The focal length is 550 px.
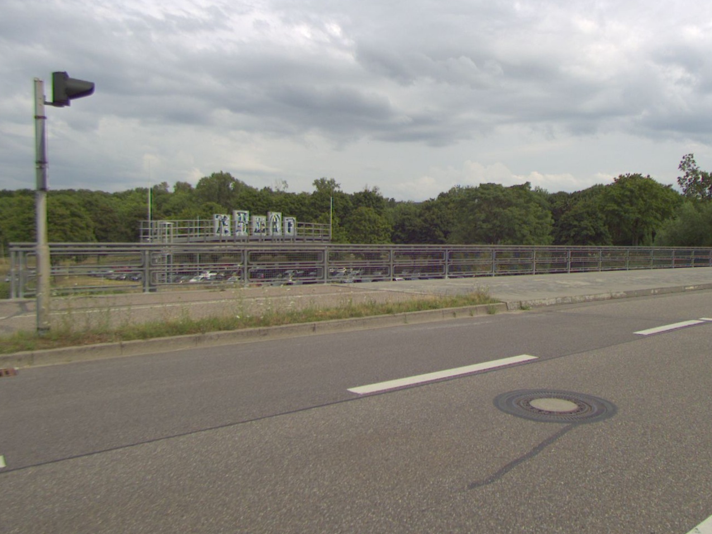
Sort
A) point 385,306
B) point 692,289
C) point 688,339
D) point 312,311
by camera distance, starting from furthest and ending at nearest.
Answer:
point 692,289 → point 385,306 → point 312,311 → point 688,339

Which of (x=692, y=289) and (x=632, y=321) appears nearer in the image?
(x=632, y=321)

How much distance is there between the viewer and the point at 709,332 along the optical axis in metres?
8.96

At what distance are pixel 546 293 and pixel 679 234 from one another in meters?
59.7

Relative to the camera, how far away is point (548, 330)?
9.38 meters

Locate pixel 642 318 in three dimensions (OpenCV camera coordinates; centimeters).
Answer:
(573, 99, 1074)

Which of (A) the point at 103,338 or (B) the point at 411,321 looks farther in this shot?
(B) the point at 411,321

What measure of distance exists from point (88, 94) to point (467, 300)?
7.86 metres

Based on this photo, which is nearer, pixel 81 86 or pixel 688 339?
pixel 81 86

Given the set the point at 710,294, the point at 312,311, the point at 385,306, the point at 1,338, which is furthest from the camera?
the point at 710,294

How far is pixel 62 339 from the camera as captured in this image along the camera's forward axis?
7.68m

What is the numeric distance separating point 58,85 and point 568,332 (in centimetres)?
847

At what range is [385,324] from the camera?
10171 millimetres

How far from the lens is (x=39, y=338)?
7.59m

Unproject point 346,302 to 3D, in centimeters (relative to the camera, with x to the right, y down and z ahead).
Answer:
(-15, 63, 1031)

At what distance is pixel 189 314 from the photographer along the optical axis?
9.71 meters

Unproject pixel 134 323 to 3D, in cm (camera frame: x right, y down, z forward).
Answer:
(-323, 79, 852)

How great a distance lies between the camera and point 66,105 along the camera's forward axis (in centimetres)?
779

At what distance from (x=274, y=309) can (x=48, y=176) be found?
3788 millimetres

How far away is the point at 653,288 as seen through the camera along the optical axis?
1624 cm

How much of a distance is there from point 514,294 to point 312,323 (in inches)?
240

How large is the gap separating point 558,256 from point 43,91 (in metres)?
17.7

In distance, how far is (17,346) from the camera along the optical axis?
732 centimetres
